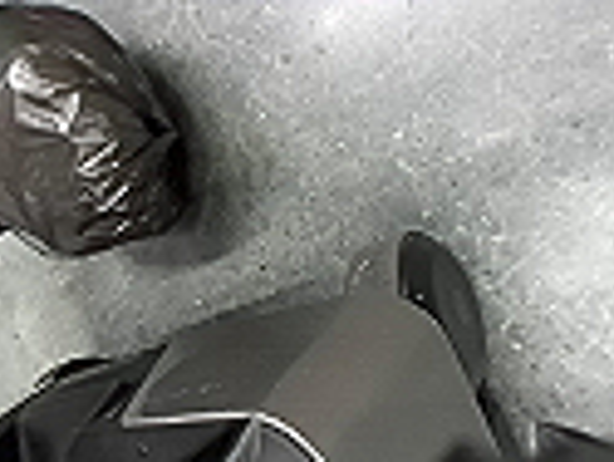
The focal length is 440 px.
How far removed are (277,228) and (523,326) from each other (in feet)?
0.890

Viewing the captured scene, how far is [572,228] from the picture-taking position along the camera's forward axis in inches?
13.65

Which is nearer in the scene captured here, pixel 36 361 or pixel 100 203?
pixel 100 203

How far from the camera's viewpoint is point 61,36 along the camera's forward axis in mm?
415

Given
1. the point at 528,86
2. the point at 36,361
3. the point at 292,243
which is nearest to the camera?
the point at 528,86

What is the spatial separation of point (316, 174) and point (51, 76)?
25.4 cm

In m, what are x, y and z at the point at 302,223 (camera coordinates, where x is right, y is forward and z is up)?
(-0.005, 0.486, 0.008)

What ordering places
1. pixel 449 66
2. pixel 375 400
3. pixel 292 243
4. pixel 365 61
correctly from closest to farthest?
pixel 375 400
pixel 449 66
pixel 365 61
pixel 292 243

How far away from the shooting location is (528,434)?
0.406 m

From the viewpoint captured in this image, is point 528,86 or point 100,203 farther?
point 100,203

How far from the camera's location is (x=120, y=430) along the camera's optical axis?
0.270 metres

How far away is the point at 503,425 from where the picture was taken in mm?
410

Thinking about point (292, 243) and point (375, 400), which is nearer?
point (375, 400)

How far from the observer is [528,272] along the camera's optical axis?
1.221 ft

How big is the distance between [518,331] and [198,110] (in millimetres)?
415

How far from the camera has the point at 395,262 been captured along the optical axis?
32.0 centimetres

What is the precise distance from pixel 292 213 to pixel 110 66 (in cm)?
22.4

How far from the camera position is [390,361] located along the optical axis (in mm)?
229

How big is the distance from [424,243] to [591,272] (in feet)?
0.458

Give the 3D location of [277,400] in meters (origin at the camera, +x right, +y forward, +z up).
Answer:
(-0.013, 0.201, -0.076)

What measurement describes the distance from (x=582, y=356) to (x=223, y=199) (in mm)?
404

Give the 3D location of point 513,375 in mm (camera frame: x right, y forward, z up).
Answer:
(191, 398, -134)

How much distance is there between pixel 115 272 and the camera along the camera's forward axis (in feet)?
2.256
